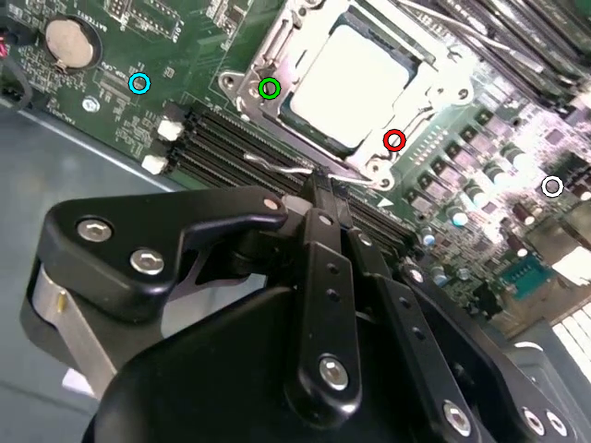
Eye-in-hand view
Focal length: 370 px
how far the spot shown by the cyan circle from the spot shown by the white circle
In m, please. 0.217 metres
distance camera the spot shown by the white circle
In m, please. 0.194 metres
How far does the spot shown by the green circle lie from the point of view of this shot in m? 0.165 metres
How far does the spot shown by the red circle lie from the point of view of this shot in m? 0.178 metres
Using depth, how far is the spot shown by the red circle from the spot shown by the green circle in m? 0.065 metres
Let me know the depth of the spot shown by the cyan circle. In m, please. 0.172 metres
